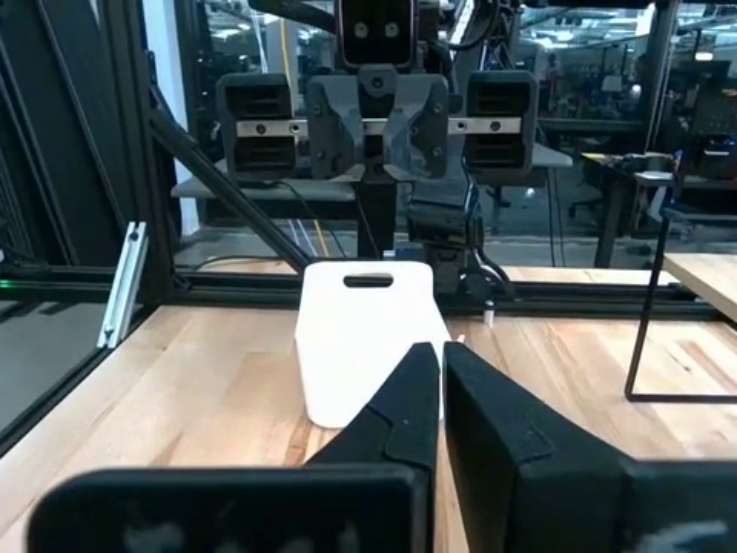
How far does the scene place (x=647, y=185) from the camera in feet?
7.027

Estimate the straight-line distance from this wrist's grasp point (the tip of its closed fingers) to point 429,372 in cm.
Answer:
2.3

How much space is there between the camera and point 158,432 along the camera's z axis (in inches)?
16.50

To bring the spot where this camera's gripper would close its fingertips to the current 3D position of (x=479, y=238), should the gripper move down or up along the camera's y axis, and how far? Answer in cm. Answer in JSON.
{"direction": "up", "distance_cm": 6.5}

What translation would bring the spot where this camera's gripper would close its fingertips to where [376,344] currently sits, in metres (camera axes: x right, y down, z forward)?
(-0.009, 0.035, 0.285)

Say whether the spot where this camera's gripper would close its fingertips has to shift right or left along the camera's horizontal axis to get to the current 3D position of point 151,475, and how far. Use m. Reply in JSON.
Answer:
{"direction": "left", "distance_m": 0.032}

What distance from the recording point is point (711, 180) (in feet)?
6.484

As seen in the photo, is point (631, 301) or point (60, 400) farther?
point (631, 301)

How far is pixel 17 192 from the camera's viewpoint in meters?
2.507

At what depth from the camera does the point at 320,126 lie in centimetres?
28.5

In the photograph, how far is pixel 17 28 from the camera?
2.380m

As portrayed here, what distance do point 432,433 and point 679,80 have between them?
13.438ft

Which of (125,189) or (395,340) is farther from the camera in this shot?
(125,189)

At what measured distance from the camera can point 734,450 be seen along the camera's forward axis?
1.301 feet

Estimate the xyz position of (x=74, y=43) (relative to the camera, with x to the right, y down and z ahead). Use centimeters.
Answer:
(-155.1, -123.1, 268.9)

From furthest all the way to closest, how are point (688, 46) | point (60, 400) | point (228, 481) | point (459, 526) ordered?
point (688, 46), point (60, 400), point (459, 526), point (228, 481)

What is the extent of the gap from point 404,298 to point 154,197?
1.081 feet

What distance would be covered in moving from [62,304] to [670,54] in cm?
381.2

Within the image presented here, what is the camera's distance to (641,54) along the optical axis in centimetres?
321.1

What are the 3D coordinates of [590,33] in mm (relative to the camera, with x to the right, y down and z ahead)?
(1479, -1621, 3212)

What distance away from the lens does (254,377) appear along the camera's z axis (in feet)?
1.632

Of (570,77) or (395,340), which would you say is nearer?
(395,340)

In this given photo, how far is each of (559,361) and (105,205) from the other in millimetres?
2944

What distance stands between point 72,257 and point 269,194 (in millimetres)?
2130

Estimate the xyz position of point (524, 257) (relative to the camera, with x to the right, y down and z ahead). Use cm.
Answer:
(99.8, -12.3, 312.3)

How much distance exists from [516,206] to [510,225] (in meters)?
0.135

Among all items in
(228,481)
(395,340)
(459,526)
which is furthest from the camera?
(395,340)
